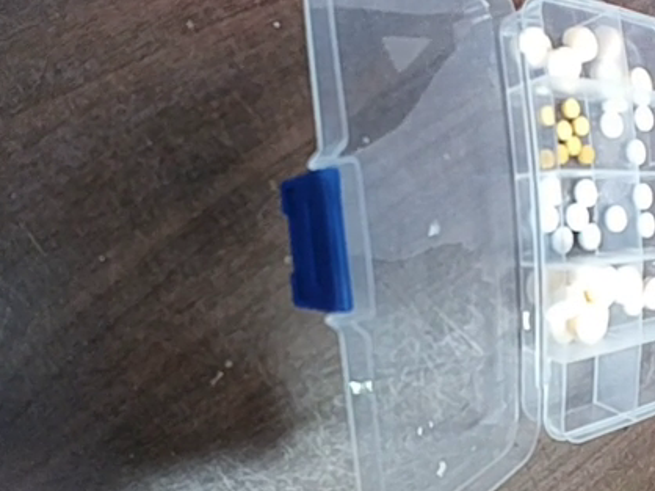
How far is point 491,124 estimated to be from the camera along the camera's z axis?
0.447ft

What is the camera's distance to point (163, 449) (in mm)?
120

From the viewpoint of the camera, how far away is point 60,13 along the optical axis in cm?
11.1

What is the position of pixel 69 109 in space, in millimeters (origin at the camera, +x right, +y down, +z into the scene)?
(-60, -33, 112)

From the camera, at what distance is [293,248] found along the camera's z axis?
100mm

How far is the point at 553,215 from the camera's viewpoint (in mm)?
140

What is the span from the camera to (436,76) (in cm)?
12.9

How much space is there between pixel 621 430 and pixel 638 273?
0.058m

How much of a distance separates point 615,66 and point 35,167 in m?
0.168

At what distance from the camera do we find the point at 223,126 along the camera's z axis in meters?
0.122

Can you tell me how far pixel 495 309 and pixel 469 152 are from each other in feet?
0.142

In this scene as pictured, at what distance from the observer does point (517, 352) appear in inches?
5.59

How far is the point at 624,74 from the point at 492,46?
0.170ft

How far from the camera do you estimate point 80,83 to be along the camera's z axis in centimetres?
11.3

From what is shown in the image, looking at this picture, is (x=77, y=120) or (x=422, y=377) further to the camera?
(x=422, y=377)

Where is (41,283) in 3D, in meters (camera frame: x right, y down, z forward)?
(-0.067, 0.007, 0.112)

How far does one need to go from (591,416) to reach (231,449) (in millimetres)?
110

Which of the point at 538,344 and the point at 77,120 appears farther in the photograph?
the point at 538,344

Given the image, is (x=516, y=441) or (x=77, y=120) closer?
(x=77, y=120)

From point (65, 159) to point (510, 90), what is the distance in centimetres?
11.5

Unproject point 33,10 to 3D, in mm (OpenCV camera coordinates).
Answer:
(-72, -60, 109)
